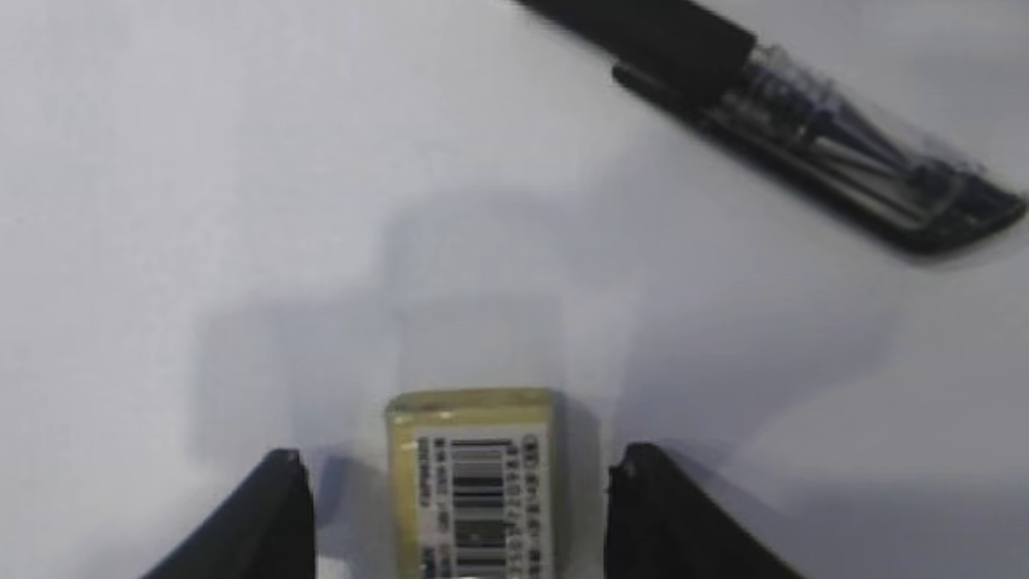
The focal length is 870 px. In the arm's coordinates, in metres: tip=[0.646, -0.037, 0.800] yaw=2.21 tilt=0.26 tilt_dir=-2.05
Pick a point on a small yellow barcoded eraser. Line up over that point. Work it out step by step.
Small yellow barcoded eraser: pixel (478, 542)
Spot straight below the gripper: (454, 472)
Offset right in the image ~ 0.004 m
Offset up in the image ~ -0.006 m
Image right, in the arm's axes = (cos(yaw), sin(yaw)) = (cos(2.21), sin(2.21)) = (-0.597, 0.803)
Image up, in the arm's axes = (-sin(yaw), cos(yaw)) = (-0.803, -0.597)
Move = offset right * image right + offset up * image up = 0.004 * (-0.597, 0.803) + (-0.006) * (-0.803, -0.597) = (0.002, 0.007) m
Goal = tip + move = (0.646, -0.037) + (0.002, 0.007) = (0.648, -0.030) m
Length of the move = sqrt(0.002**2 + 0.007**2) = 0.007 m
Already lined up (within 0.02 m)? 0.007 < 0.02, so yes
